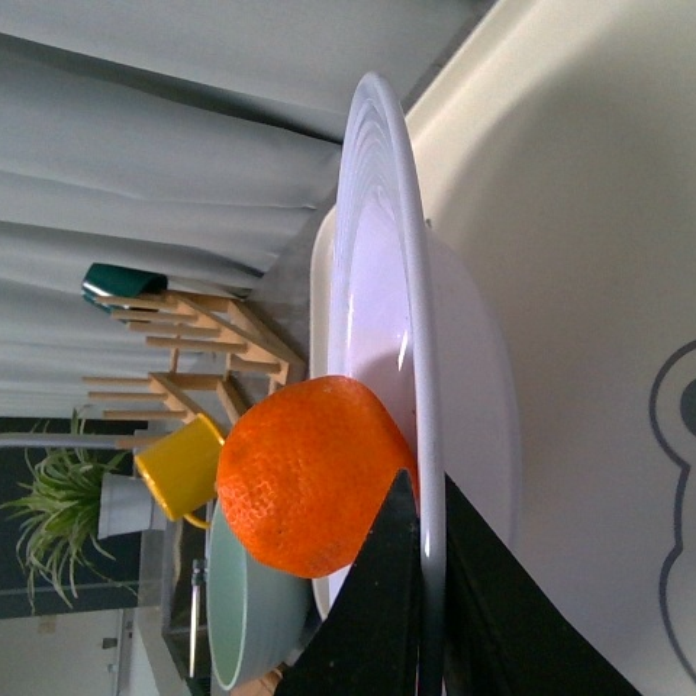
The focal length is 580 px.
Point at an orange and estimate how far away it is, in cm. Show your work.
Pixel: (309, 463)
Edges: (234, 530), (393, 424)
Span in pixels = sqrt((393 - 234)^2 + (530 - 424)^2) = 191 px
Actual span ≈ 5.6 cm
Depth = focal length * actual span / span in pixels = 580 * 5.6 / 191 = 17.0 cm
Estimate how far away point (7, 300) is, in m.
0.728
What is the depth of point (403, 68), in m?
0.302
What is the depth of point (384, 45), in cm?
28.5
